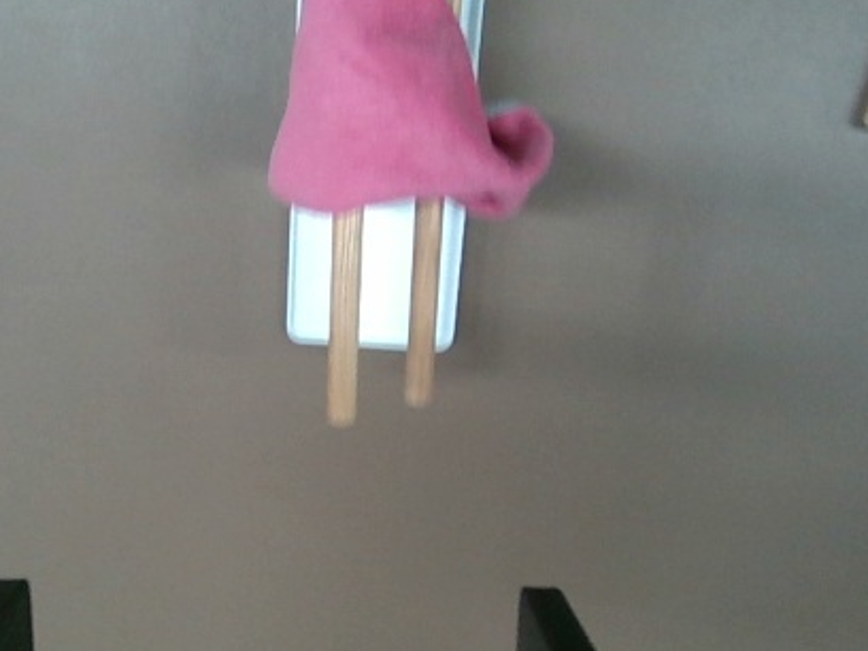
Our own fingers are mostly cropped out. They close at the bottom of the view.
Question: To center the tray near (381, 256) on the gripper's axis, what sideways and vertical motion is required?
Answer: right by 0.041 m / up by 0.071 m

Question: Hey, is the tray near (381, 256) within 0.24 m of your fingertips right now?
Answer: no

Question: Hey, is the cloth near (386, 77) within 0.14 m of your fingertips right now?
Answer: no

